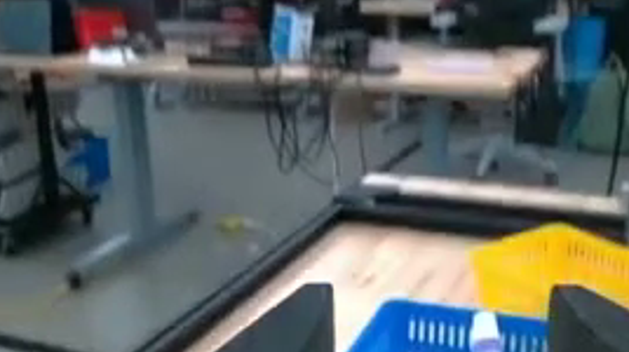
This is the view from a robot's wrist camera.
Depth to the spot at column 299, row 193, please. Give it in centimetres.
=> 358
How far do you reckon the spot at column 583, row 151 is from the spot at column 226, row 219 in centimetres?
=> 166
Compute the depth of the spot at column 48, row 97 in camera coordinates. Give it in centimetres.
=> 311
From the camera, how far is the spot at column 583, row 151 in centimetres?
=> 345
Which object, the spot at column 226, row 219 or the spot at column 24, row 43, has more distance to the camera?
=> spot at column 226, row 219
How far into the scene is the spot at column 566, row 73, counting from the camera in centimetres?
=> 335
what's the real distance the spot at column 566, row 73 to the spot at column 543, row 10
Give it in centimetres.
=> 36
